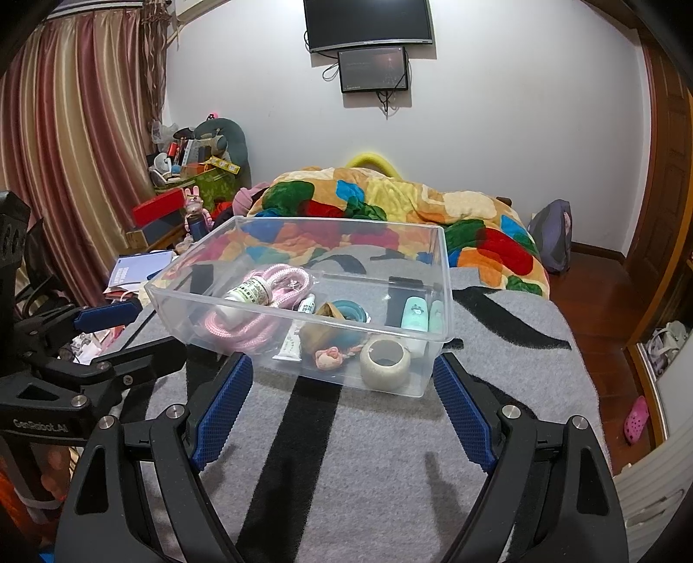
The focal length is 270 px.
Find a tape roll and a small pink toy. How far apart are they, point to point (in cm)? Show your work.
Tape roll: pixel (386, 360), depth ≈ 16.8 cm
Small pink toy: pixel (193, 202), depth ≈ 106.7 cm
Offset across the image ≈ 83.6 cm
Depth offset = 106.7 − 16.8 = 89.9 cm
Distance = √(offset across the image² + depth offset²) = √(83.6² + 89.9²) = 122.8 cm
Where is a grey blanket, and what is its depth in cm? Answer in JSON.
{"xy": [323, 472], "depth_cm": 14.3}
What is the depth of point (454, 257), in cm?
58.9
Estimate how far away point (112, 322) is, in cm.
15.3
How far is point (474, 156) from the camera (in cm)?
136.8
